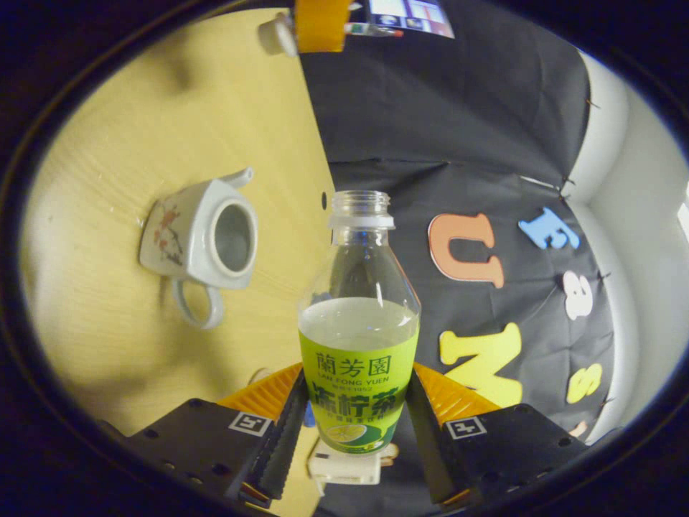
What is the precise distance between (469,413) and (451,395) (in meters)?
0.02

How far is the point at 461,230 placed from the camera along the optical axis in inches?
32.30

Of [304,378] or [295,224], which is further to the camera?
[295,224]

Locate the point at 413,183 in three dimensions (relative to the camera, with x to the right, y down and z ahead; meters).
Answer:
(0.300, -0.379, 0.938)

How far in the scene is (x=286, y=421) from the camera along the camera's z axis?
7.1cm

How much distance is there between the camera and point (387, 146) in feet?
2.98

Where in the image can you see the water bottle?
(359, 337)

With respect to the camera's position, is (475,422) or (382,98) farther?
(382,98)

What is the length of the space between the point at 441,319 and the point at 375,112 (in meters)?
0.94

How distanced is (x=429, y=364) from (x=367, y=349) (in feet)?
2.03

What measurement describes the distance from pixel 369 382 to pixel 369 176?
98.7 cm

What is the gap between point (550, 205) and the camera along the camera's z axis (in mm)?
933

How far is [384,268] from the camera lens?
4.02 inches

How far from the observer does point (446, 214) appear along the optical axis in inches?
33.79

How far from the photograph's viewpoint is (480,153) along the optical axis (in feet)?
2.91

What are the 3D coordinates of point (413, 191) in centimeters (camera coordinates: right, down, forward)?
(29.0, -32.7, 91.5)

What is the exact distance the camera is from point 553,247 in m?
0.78

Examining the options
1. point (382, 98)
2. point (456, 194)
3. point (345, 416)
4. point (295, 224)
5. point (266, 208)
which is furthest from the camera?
point (456, 194)
